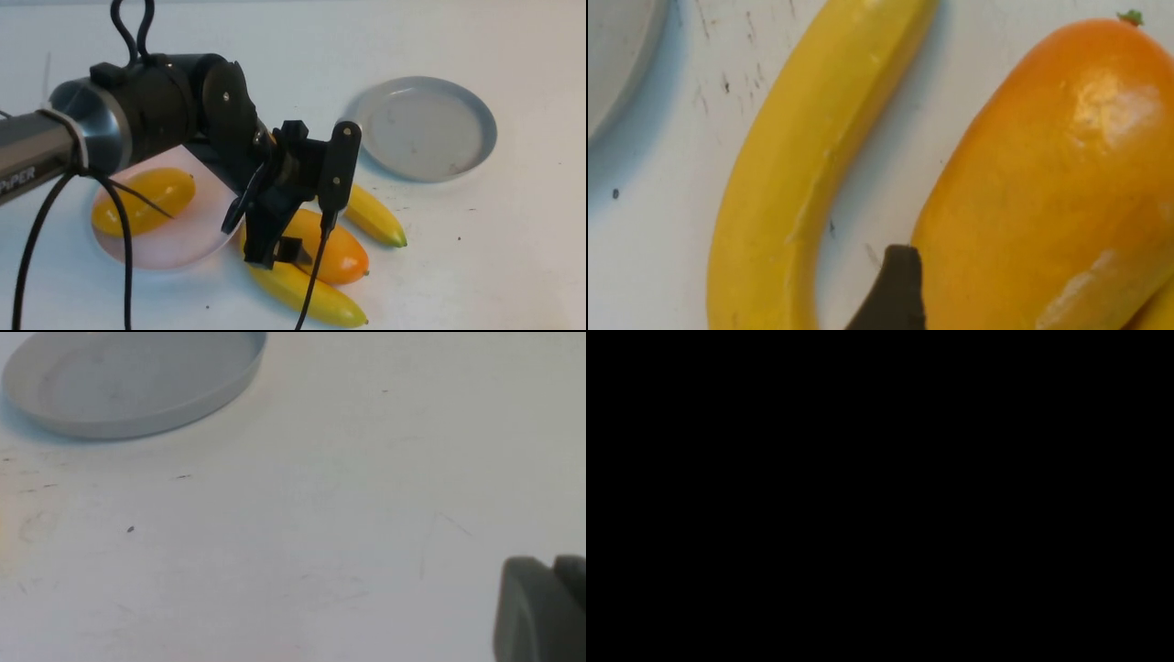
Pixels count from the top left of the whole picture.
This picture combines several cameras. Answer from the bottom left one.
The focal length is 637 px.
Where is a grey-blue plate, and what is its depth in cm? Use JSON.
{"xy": [138, 362], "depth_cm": 45.8}
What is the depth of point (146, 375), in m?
0.45
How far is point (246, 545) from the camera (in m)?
0.32
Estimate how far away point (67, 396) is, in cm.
42.9
